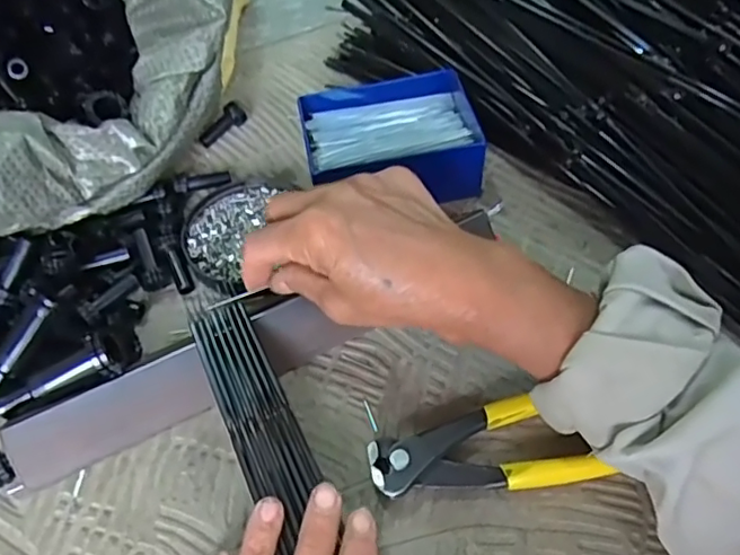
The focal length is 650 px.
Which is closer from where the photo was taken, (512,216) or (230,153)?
(512,216)

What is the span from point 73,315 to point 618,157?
1.067 ft

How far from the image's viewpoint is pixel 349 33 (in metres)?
0.51

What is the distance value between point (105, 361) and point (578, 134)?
0.30m

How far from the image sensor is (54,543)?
1.014 ft

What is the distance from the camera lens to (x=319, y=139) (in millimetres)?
425

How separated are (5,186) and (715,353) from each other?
35.5 centimetres

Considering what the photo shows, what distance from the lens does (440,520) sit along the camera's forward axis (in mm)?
302

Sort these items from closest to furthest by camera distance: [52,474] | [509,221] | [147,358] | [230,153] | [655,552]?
[655,552] → [52,474] → [147,358] → [509,221] → [230,153]

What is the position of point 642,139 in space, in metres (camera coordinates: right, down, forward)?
(0.161, -0.082, 0.382)

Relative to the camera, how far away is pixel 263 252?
12.18 inches

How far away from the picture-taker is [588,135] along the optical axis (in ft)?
1.29

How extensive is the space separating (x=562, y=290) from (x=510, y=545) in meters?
0.12

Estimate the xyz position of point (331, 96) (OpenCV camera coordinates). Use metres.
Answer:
(-0.026, -0.121, 0.432)

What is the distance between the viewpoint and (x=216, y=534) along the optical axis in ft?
1.00

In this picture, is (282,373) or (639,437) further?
(282,373)

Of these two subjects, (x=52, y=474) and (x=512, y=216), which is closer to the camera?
(x=52, y=474)

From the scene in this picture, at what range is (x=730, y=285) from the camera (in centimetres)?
34.9

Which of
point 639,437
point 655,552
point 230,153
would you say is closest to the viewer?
point 639,437

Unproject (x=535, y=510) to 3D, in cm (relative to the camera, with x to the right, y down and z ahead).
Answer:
(7.7, 10.9, 30.3)

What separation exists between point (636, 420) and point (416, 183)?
0.14 m

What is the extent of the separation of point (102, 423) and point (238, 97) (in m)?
0.28

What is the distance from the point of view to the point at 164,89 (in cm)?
38.5
